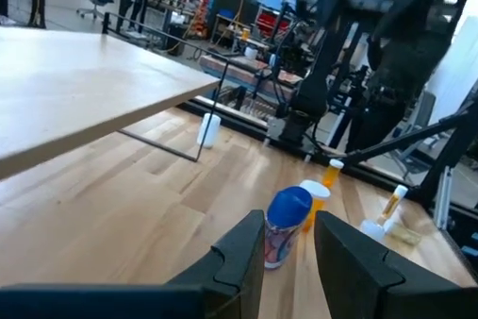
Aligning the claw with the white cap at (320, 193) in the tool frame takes 2.5 in to the right and 4.7 in down.
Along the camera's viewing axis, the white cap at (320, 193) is 17.2 in out.
